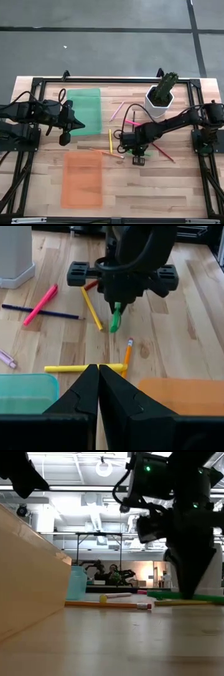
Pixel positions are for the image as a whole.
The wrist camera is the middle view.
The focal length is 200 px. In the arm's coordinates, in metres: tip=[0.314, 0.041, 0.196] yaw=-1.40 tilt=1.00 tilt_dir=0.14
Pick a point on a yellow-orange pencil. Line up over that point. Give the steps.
Yellow-orange pencil: pixel (91, 308)
Where the gripper would land: (84, 446)
Offset right in the image ≈ 0.017 m
Offset up in the image ≈ 0.258 m
Image right, in the arm's axes = (cos(yaw), sin(yaw)) = (cos(-1.40), sin(-1.40)) = (0.170, -0.985)
Image up, in the arm's axes = (-sin(yaw), cos(yaw)) = (0.985, 0.170)
Move = offset right · image right + offset up · image up = 0.017 · (0.170, -0.985) + 0.258 · (0.985, 0.170) = (0.257, 0.027) m
Goal = tip + move = (0.314, 0.041) + (0.257, 0.027) = (0.571, 0.068) m
Length of the move = √(0.257² + 0.027²) = 0.258 m
Lined up to begin with (within 0.02 m)? 0.258 ≥ 0.02, so no
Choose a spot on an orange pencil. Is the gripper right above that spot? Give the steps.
Orange pencil: pixel (127, 353)
Where the gripper would land: (84, 446)
Offset right in the image ≈ 0.080 m
Offset up in the image ≈ 0.150 m
Image right, in the arm's axes = (cos(yaw), sin(yaw)) = (cos(-1.40), sin(-1.40)) = (0.170, -0.985)
Image up, in the arm's axes = (-sin(yaw), cos(yaw)) = (0.985, 0.170)
Move = offset right · image right + offset up · image up = 0.080 · (0.170, -0.985) + 0.150 · (0.985, 0.170) = (0.161, -0.053) m
Goal = tip + move = (0.314, 0.041) + (0.161, -0.053) = (0.475, -0.012) m
Length of the move = √(0.161² + (-0.053)²) = 0.169 m
Lined up (within 0.02 m)? 0.169 ≥ 0.02, so no
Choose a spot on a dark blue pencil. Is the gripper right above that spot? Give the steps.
Dark blue pencil: pixel (43, 312)
Where the gripper would land: (84, 446)
Offset right in the image ≈ -0.082 m
Offset up in the image ≈ 0.241 m
Image right, in the arm's axes = (cos(yaw), sin(yaw)) = (cos(-1.40), sin(-1.40)) = (0.170, -0.985)
Image up, in the arm's axes = (-sin(yaw), cos(yaw)) = (0.985, 0.170)
Move = offset right · image right + offset up · image up = -0.082 · (0.170, -0.985) + 0.241 · (0.985, 0.170) = (0.223, 0.122) m
Goal = tip + move = (0.314, 0.041) + (0.223, 0.122) = (0.537, 0.163) m
Length of the move = √(0.223² + 0.122²) = 0.254 m
Lined up (within 0.02 m)? 0.254 ≥ 0.02, so no
